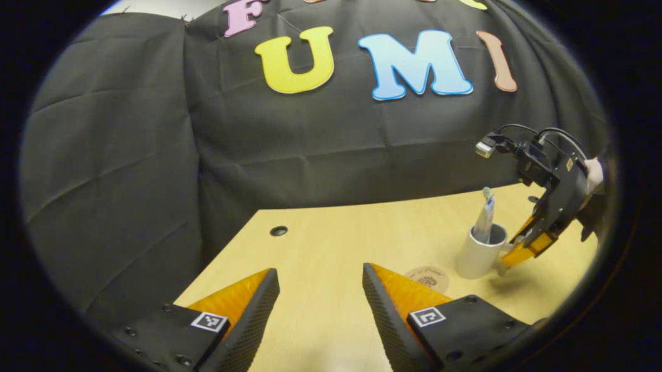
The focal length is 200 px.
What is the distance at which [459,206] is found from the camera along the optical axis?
0.609 meters

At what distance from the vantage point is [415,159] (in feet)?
2.392

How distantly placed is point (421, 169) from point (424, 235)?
34.1 cm

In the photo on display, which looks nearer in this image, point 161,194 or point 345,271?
point 345,271

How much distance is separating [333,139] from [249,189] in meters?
0.464

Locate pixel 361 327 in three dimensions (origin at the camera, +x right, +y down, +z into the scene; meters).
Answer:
(0.061, 0.282, 0.265)

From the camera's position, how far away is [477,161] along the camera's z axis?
68.3 cm

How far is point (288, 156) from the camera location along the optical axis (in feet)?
2.643

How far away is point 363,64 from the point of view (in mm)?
664

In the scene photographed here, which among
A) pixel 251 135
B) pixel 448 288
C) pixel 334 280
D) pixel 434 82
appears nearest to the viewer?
pixel 448 288

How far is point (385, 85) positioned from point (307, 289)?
0.803 meters

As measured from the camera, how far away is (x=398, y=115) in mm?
700

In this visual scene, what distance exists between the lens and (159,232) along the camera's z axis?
604 mm

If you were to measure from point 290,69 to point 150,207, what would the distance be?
2.954ft

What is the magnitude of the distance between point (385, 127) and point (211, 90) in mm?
866

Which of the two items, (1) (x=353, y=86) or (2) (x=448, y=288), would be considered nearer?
(2) (x=448, y=288)

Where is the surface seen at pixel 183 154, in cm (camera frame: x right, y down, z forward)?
(-72.7, -17.0, 78.2)

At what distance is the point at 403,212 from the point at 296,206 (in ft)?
1.471

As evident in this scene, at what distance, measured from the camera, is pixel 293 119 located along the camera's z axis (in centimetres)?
76.4

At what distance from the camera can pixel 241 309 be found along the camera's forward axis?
0.079 metres

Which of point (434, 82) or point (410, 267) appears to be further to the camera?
point (434, 82)

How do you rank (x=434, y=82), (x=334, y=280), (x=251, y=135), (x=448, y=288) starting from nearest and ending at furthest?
1. (x=448, y=288)
2. (x=334, y=280)
3. (x=434, y=82)
4. (x=251, y=135)

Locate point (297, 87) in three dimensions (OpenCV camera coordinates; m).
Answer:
(-0.131, -0.458, 0.724)
